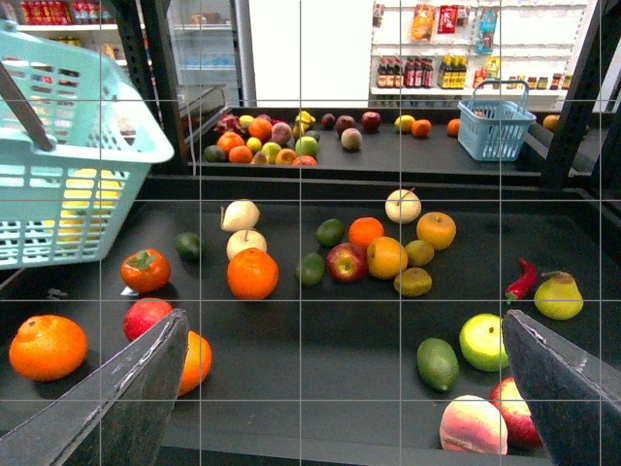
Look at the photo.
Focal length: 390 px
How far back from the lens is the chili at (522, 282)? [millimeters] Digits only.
754
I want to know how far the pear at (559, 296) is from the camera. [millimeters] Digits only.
679
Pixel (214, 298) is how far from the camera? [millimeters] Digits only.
752
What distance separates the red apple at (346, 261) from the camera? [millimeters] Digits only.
766
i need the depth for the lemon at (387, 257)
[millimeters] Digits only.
772
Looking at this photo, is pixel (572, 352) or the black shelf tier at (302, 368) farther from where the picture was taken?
black shelf tier at (302, 368)
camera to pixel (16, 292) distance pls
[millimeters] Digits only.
681
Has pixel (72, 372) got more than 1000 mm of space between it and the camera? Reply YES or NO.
NO
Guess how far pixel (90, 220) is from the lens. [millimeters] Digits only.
510
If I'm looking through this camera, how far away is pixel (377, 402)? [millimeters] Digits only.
554
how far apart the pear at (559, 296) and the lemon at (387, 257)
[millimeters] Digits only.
309
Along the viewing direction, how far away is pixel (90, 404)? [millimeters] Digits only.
68
